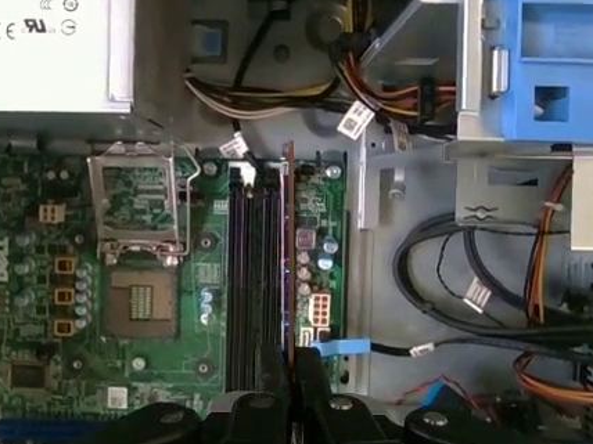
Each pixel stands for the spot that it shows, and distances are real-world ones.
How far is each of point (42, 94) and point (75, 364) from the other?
0.20m

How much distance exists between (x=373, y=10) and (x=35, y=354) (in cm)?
26.7

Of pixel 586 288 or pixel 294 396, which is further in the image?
pixel 586 288

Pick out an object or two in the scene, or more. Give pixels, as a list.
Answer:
- ram [290,256]

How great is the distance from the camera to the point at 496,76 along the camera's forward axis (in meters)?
0.17

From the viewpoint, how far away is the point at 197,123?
322 mm

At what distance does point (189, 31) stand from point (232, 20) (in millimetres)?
30

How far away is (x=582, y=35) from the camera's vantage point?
175 millimetres

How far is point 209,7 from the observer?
1.043ft

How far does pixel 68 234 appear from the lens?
312mm

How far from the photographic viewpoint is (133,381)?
1.057ft

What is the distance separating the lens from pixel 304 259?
0.31 meters

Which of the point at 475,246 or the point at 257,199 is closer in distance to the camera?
the point at 257,199

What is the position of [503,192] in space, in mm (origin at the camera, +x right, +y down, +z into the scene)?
(104, -15, 285)

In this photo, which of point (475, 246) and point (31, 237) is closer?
point (31, 237)

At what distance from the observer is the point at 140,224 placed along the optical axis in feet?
1.03

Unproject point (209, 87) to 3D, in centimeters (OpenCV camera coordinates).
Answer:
(-4.8, -7.5, 30.0)

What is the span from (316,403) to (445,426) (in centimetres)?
2.7
